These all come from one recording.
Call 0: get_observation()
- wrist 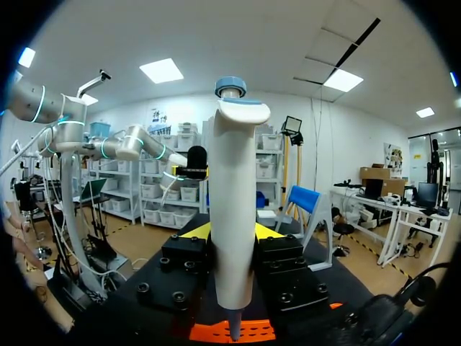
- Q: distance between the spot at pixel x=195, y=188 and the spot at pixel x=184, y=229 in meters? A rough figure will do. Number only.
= 1.6
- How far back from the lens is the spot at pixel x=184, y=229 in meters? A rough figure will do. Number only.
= 0.8
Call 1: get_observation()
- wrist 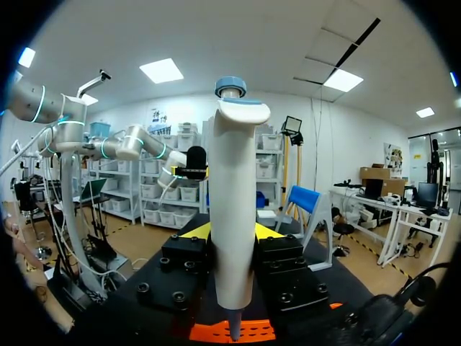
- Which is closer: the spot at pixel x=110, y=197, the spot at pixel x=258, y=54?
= spot at pixel x=258, y=54
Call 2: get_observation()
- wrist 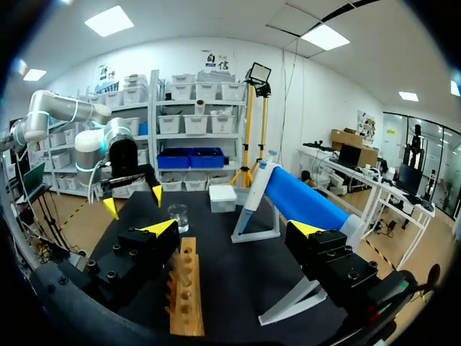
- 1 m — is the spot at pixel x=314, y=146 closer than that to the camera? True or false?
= false
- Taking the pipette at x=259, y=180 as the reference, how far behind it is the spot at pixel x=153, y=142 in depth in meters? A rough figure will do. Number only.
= 1.4
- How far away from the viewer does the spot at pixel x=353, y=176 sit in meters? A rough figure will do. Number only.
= 1.3
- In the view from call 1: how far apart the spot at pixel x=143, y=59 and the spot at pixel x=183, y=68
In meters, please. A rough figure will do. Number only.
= 0.7
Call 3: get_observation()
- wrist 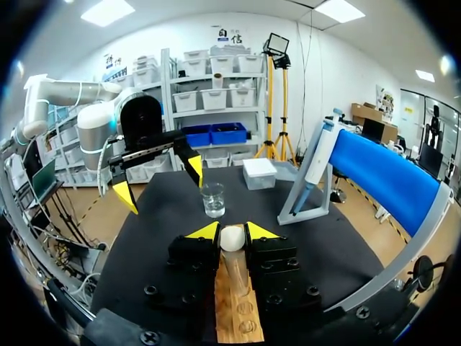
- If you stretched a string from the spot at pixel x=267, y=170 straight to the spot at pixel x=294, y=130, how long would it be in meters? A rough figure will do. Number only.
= 2.2
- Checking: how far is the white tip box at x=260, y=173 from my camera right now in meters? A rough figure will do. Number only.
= 0.5
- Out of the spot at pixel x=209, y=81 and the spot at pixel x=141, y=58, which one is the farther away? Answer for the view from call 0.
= spot at pixel x=209, y=81
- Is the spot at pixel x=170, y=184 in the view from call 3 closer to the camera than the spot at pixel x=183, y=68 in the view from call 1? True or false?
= true
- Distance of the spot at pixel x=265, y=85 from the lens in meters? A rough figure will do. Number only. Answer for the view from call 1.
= 2.5
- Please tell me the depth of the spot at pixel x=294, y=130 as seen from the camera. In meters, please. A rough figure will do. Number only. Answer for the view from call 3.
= 2.4
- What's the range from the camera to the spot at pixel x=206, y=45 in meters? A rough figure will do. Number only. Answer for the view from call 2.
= 1.8
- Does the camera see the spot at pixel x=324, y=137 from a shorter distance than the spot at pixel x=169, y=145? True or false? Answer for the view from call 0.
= false
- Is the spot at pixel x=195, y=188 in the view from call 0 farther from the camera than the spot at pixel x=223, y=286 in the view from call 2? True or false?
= true
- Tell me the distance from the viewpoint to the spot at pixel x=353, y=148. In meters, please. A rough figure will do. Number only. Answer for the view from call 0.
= 2.6
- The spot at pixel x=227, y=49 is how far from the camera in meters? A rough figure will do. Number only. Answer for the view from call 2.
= 1.9
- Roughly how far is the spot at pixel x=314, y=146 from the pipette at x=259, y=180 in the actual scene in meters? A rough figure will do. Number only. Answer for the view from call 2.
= 2.2
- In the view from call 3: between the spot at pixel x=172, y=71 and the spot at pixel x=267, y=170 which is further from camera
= spot at pixel x=172, y=71
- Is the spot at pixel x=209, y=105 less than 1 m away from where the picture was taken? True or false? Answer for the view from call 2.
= false
